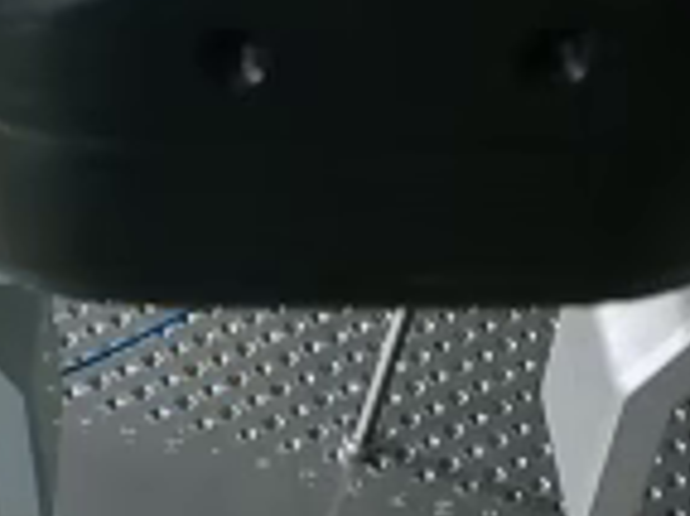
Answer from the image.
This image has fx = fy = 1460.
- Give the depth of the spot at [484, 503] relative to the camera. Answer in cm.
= 63.5
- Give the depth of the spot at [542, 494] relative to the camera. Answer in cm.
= 64.4
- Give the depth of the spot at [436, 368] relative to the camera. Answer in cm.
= 68.8
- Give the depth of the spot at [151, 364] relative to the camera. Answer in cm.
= 65.6
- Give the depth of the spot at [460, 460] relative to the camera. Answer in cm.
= 65.0
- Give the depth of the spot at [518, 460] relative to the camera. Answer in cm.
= 65.7
